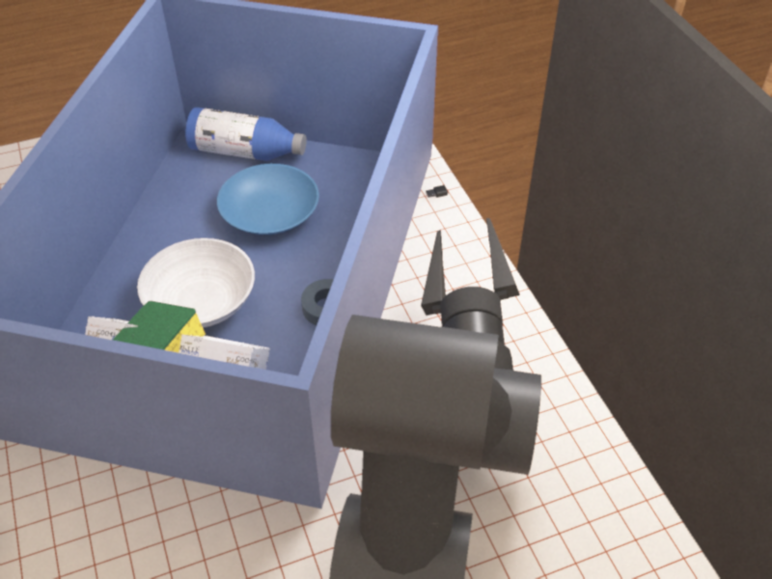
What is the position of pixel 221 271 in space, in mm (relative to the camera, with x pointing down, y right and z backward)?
(-23, -215, -1173)

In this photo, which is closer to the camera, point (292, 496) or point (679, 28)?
point (292, 496)

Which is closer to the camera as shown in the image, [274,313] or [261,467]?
[261,467]

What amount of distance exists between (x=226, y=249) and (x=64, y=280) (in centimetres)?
20.3

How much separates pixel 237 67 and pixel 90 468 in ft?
2.00

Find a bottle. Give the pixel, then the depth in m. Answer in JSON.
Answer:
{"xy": [240, 135], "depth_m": 1.294}

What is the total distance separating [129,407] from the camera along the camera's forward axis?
2.936ft

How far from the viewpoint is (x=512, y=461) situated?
874 millimetres

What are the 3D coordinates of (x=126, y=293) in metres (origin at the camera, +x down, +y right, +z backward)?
(0.006, -0.335, -1.161)

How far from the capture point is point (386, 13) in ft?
9.62

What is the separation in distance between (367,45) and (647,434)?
0.94m

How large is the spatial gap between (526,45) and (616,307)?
1.38 meters

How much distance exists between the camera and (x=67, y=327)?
3.689ft

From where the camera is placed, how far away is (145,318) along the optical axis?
3.309 feet

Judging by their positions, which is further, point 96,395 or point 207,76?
point 207,76

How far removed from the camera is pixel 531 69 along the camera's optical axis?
2.73 metres

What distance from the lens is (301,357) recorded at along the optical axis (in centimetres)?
109.2

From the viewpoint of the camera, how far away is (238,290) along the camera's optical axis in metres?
1.15
